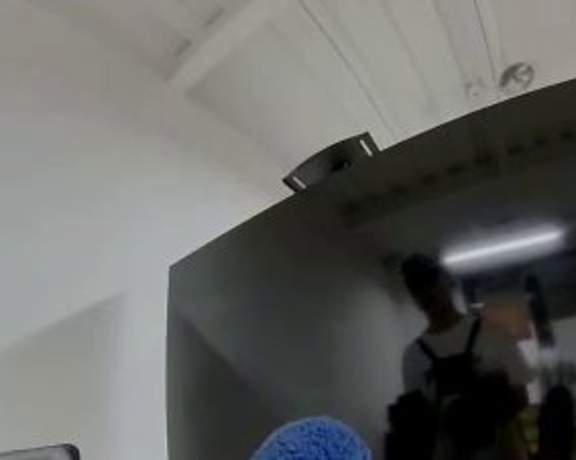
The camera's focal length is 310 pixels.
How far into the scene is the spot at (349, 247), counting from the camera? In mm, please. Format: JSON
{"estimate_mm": 588}
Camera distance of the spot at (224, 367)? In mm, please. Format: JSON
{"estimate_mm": 652}
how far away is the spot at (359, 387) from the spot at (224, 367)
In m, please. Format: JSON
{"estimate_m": 0.342}
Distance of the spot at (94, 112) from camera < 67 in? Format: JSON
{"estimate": true}
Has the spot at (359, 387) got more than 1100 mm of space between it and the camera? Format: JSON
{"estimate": false}
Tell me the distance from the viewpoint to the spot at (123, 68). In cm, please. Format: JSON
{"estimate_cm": 136.9}
